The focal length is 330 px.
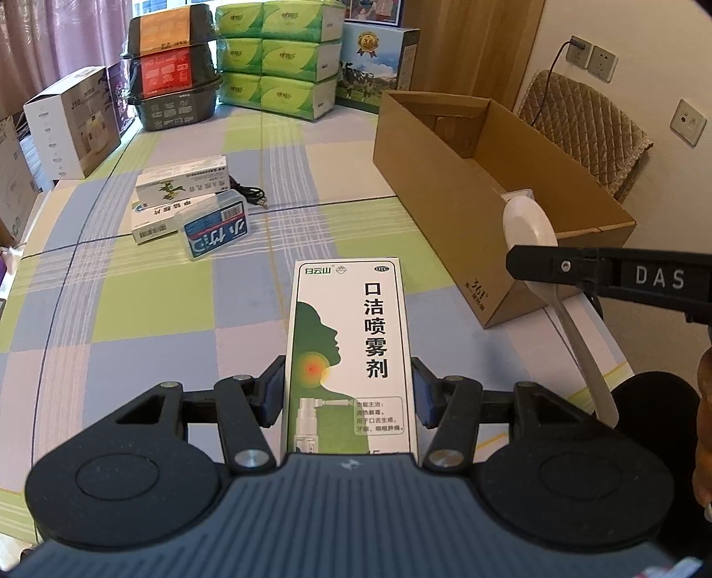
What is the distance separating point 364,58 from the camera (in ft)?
1.90

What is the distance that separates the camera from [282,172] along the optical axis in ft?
1.60

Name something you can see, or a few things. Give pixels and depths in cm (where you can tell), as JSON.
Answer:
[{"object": "spoon", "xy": [530, 228], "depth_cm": 16.3}, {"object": "cardboard box", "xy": [449, 209], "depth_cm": 34.9}, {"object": "black cable", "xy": [250, 194]}, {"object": "bench", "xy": [146, 307], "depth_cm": 31.1}]

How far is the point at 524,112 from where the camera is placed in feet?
2.65

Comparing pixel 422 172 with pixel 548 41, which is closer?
pixel 422 172

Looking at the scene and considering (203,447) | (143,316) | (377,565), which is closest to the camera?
(377,565)

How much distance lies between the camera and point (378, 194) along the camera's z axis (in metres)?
0.47

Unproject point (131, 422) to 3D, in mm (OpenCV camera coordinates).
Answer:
(-57, 36, 67)

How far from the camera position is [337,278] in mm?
163

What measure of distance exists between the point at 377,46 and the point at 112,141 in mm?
571

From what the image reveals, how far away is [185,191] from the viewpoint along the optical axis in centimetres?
38.3

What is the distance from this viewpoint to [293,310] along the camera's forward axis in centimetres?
15.6

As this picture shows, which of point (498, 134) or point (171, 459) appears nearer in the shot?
point (171, 459)

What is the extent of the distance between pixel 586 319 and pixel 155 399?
1.499ft

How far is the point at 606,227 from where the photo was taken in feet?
0.88

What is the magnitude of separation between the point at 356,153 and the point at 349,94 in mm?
222

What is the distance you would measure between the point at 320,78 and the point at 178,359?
54.9 cm

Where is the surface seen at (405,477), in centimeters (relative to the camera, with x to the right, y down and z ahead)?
(1.0, 3.7, 5.5)
